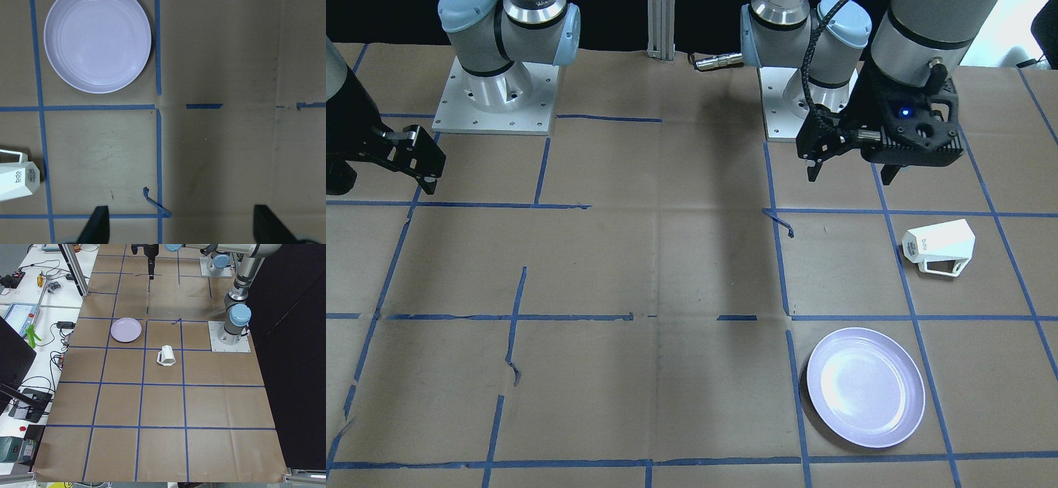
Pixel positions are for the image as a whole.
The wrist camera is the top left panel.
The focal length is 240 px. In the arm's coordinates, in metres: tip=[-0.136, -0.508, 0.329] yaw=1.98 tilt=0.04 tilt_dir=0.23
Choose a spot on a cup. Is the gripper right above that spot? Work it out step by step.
Cup: pixel (14, 182)
Spot straight below the gripper: (171, 127)
Error right in the image ≈ -0.295 m
Error up in the image ≈ -0.091 m
Image right, in the arm's axes = (cos(yaw), sin(yaw)) = (cos(1.98), sin(1.98)) = (-0.398, 0.917)
Image up, in the arm's axes = (-sin(yaw), cos(yaw)) = (-0.917, -0.398)
Move = error right × image right + error up × image up = -0.295 × (-0.398, 0.917) + (-0.091) × (-0.917, -0.398) = (0.201, -0.234) m
Goal = tip + move = (-0.136, -0.508) + (0.201, -0.234) = (0.065, -0.742) m
Distance to move = √(0.201² + (-0.234)²) = 0.308 m
Lined up (within 0.02 m)? 0.308 ≥ 0.02, so no
